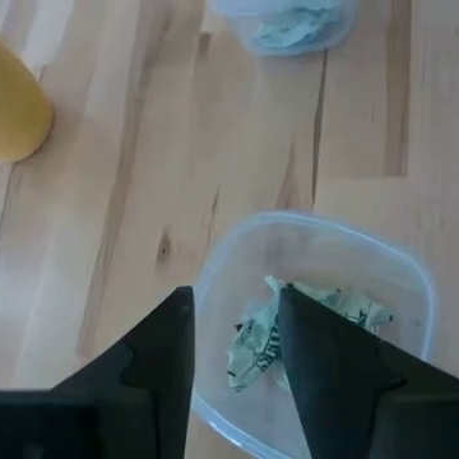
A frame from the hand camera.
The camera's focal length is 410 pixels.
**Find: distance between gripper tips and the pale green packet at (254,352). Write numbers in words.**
nine centimetres

